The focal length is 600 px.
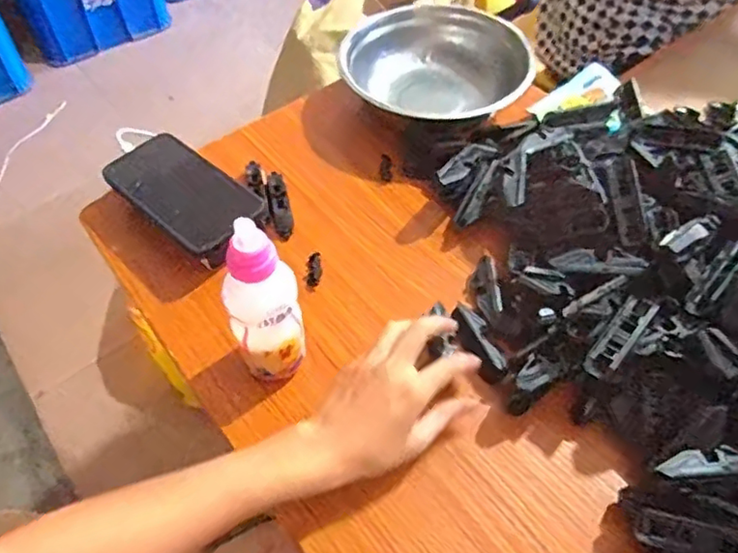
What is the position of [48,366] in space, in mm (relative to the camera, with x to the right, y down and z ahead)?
(-665, 188, 1220)

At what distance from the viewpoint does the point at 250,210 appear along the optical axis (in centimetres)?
53.6

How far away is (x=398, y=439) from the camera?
403 millimetres

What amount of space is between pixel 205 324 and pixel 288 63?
0.647 metres

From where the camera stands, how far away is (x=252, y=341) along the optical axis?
431 mm

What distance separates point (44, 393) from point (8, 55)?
1213mm

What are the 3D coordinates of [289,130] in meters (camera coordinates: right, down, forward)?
(-0.086, -0.157, 0.648)

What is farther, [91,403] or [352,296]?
[91,403]

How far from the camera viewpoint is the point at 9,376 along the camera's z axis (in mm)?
1236

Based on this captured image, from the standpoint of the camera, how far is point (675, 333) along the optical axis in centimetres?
43.5

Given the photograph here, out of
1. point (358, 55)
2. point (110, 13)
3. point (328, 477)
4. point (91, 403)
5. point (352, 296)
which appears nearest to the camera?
point (328, 477)

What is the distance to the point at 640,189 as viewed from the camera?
0.499 meters

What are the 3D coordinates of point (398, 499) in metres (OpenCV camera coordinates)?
(0.020, 0.155, 0.419)

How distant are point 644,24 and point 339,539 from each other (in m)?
0.843

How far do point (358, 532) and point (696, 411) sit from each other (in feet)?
0.794

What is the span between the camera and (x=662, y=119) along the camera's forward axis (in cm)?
61.0

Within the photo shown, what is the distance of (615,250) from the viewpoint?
485 millimetres

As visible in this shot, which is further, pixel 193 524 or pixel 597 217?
pixel 597 217

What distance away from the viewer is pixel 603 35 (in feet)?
3.037

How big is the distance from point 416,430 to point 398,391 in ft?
0.103

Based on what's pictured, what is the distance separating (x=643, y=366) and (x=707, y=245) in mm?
113

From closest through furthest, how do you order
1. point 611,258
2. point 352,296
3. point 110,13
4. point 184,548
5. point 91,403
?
point 184,548 < point 611,258 < point 352,296 < point 91,403 < point 110,13

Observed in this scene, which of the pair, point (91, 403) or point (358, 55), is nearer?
point (358, 55)
